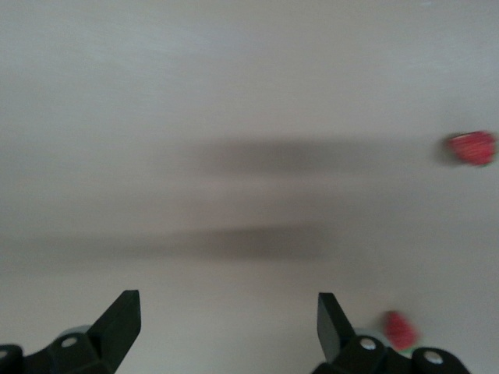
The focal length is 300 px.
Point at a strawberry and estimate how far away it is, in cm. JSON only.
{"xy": [473, 148], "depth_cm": 25.5}
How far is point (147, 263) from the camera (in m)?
0.28
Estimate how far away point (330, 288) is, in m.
0.31
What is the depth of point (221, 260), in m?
0.29
